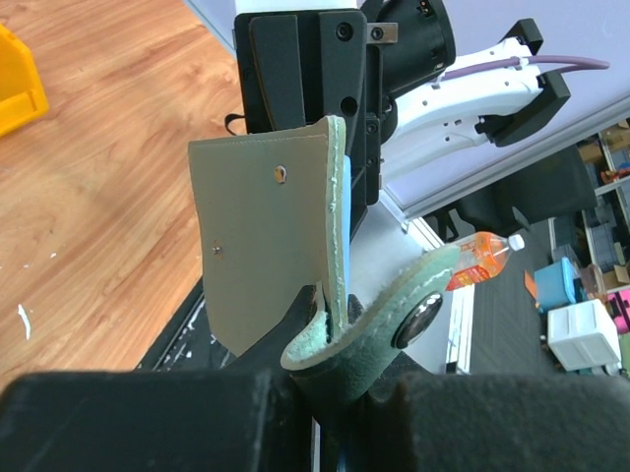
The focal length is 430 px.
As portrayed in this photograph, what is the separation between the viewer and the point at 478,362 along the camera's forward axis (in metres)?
2.678

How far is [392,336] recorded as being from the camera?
6.9 cm

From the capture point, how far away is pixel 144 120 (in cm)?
58.2

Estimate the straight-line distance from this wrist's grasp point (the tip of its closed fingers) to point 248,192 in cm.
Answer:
5.2

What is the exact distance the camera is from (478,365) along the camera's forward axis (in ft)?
8.736

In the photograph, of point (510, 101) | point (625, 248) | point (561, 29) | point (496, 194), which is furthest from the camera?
point (625, 248)

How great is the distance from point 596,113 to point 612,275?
4251mm

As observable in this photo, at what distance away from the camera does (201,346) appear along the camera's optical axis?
0.516m

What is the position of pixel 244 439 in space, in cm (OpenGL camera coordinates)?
(-0.5, -1.6, -3.3)

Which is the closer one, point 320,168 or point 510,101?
point 320,168

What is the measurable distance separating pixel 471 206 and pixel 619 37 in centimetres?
173.6

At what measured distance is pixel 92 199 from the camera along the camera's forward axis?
49.4cm

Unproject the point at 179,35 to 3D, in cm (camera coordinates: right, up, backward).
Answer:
(-21.6, 32.1, -69.1)

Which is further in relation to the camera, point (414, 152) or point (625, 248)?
point (625, 248)

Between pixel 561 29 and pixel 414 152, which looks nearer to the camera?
pixel 414 152

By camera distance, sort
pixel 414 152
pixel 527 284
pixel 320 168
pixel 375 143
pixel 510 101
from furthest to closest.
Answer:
pixel 527 284
pixel 414 152
pixel 510 101
pixel 375 143
pixel 320 168

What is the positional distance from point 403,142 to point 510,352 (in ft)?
9.978

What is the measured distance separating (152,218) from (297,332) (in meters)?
0.483

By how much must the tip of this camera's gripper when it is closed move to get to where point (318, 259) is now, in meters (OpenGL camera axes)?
(-0.005, 0.013, 0.012)

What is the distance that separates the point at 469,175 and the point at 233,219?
2.562ft

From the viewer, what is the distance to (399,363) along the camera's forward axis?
0.080 m

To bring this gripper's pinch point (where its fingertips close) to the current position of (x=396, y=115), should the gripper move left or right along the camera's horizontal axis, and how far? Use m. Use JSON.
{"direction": "right", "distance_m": 0.062}

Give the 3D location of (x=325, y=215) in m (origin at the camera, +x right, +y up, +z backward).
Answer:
(0.003, 0.006, -0.132)

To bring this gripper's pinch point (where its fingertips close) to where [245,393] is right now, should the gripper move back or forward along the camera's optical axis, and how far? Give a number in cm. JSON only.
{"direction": "back", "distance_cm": 11.4}

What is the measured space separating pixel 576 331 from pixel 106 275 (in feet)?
12.733

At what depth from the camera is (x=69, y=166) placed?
490 millimetres

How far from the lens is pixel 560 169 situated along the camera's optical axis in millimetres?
2353
